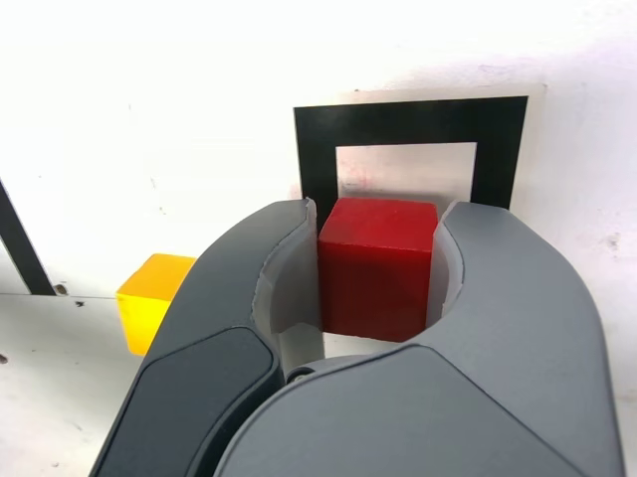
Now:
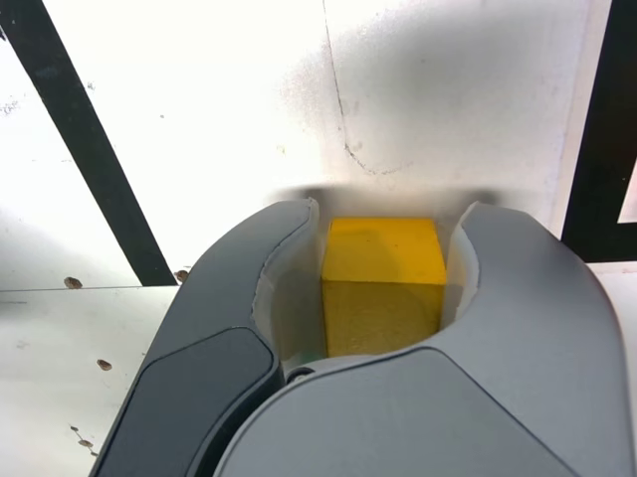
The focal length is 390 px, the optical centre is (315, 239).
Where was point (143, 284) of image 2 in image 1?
[32, 293]
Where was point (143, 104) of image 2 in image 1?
[27, 168]
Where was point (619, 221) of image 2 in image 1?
hidden
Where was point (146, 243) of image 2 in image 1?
[33, 262]
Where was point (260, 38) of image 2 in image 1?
[98, 137]
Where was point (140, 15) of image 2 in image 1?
[23, 115]
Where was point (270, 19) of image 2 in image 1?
[103, 127]
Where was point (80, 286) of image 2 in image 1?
out of view
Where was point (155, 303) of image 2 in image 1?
[41, 308]
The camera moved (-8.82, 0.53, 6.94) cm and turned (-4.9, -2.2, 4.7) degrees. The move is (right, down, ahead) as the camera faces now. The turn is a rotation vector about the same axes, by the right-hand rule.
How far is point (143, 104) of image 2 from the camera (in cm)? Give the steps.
Same point in image 1: (27, 168)
Lens distortion: small
Without the rotation = (27, 168) rotated by (4.9, 2.2, -4.7) degrees = (39, 159)
Disparity in x = 39 - 143 = -104 px
Pixels from centre = 39 - 315 = -276 px
Depth = (focal length · move right - pixels from centre · move ahead) / disparity = (390 · (-8.82) - (-276) · 6.94) / (-104) = (-3439.8 - (-1915.44)) / (-104) = -1524.36 / (-104) = 14.7 cm
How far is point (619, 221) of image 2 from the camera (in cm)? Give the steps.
Same point in image 1: hidden, so can't triangulate
Estimated depth ≈ 14.1 cm
